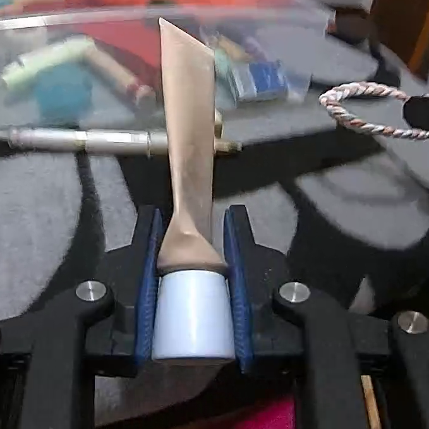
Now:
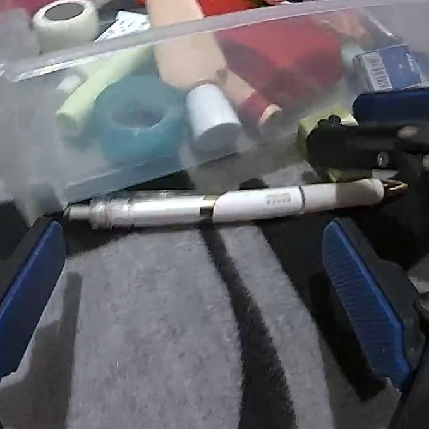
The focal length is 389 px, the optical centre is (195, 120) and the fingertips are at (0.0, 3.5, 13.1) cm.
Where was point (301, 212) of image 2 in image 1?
[148, 152]
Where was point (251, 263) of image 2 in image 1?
[104, 176]
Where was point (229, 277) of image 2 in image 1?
[85, 181]
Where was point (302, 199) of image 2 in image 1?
[148, 141]
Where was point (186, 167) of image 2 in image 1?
[80, 123]
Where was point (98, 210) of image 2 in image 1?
[13, 133]
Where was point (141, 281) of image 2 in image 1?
[27, 176]
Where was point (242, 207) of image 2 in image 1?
[105, 142]
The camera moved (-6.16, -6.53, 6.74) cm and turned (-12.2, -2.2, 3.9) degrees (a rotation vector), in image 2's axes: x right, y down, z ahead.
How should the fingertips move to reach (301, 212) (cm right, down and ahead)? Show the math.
Match in image 1: (148, 152)
Lens distortion: small
With the camera's turn undone = (148, 152) rotated by (12.2, 2.2, -3.9) degrees = (162, 72)
Shift in y = 72 − 212 = -140 px
Pixels from centre = 72 − 120 = -48 px
Depth = (focal length × move down − pixels from centre × move ahead) / shift = (389 × (-6.53) − (-48) × 6.74) / (-140) = (-2540.17 − (-323.52)) / (-140) = -2216.65 / (-140) = 15.8 cm
Right of the camera ≈ 4.6 cm
Down from the camera ≈ 4.0 cm
From the fingertips = (right, down, depth) − fingertips = (4.6, 4.0, 15.8) − (0.0, 3.5, 13.1) = (4.6, 0.5, 2.7) cm
Is that point where the fingertips would close? no
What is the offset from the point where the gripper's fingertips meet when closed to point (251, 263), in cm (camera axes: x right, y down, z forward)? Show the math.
Match in image 1: (104, 176)
Lens distortion: small
With the camera's turn undone = (104, 176) rotated by (12.2, 2.2, -3.9) degrees = (122, 98)
Shift in y = 98 − 263 = -165 px
Pixels from centre = 98 − 120 = -22 px
Depth = (focal length × move down − pixels from centre × move ahead) / shift = (389 × (-6.53) − (-22) × 6.74) / (-165) = (-2540.17 − (-148.28)) / (-165) = -2391.89 / (-165) = 14.5 cm
Right of the camera ≈ 2.2 cm
Down from the camera ≈ 5.6 cm
From the fingertips = (right, down, depth) − fingertips = (2.2, 5.6, 14.5) − (0.0, 3.5, 13.1) = (2.2, 2.1, 1.4) cm
Is that point where the fingertips would close? no
